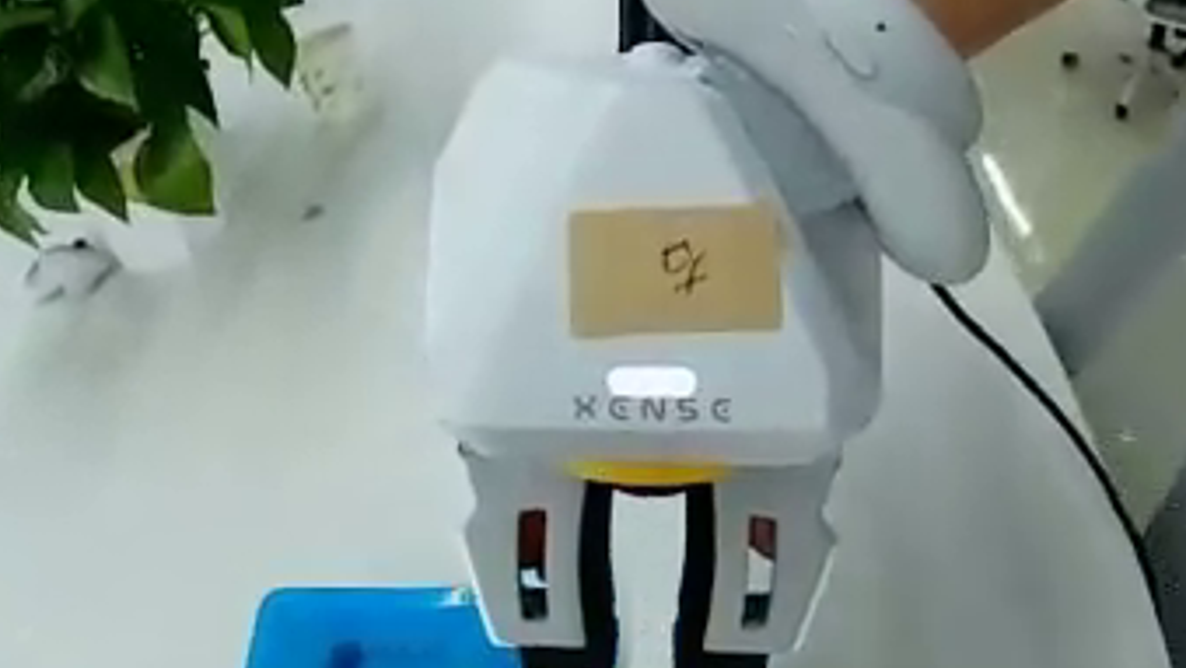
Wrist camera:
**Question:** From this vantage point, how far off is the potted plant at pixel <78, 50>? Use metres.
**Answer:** 0.32 m

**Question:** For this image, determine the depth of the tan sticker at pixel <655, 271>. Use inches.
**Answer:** 3 in

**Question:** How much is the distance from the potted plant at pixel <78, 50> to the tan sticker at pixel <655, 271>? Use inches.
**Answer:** 18 in

